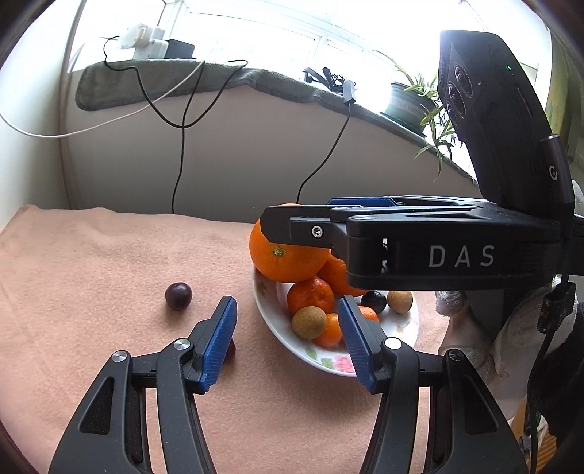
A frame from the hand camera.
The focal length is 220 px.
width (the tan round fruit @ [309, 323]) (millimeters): 26
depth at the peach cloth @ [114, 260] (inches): 6.9
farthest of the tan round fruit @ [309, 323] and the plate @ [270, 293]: plate
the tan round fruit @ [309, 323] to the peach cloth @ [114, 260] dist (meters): 0.193
